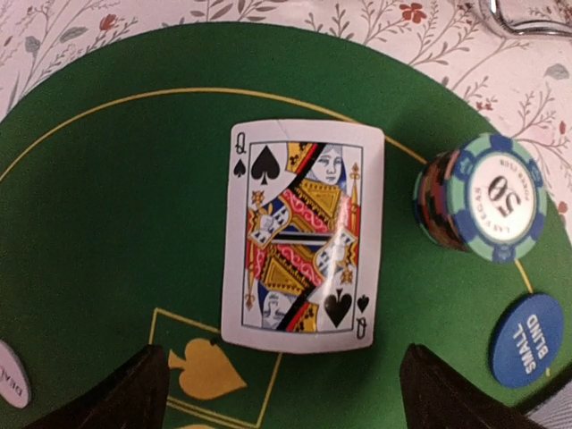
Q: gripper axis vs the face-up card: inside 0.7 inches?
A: no
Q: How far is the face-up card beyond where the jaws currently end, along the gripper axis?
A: roughly 1.0 inches
